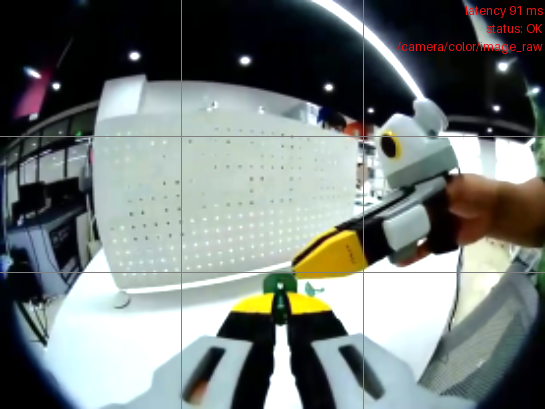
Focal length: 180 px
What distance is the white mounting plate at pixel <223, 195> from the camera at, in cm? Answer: Looks like 35.5 centimetres.
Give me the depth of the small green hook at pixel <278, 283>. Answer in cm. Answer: Close to 12.2 centimetres.
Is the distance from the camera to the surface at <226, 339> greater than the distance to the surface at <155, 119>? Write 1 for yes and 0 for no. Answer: 0
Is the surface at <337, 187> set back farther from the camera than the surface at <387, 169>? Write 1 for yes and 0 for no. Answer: 1
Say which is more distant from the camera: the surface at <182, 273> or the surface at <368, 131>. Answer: The surface at <368, 131>.
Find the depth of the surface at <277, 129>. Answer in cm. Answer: The camera is 38.5 centimetres from the surface at <277, 129>.
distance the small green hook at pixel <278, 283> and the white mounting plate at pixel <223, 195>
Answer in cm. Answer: I get 26.9 centimetres.
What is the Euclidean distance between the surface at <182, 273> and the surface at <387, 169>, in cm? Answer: I'd say 40.3 centimetres.
